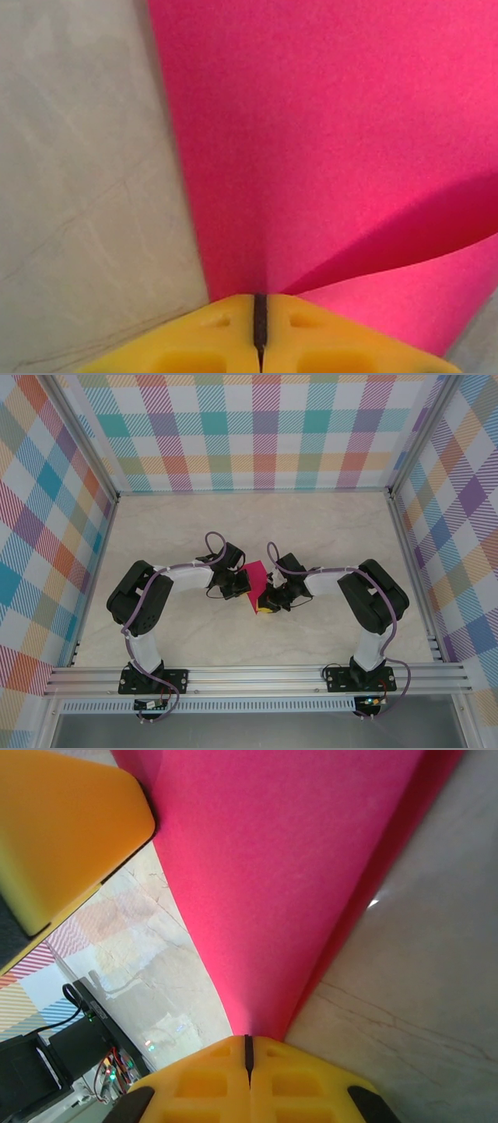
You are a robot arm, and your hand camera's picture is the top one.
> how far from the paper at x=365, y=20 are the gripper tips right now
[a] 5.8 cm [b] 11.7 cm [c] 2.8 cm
a
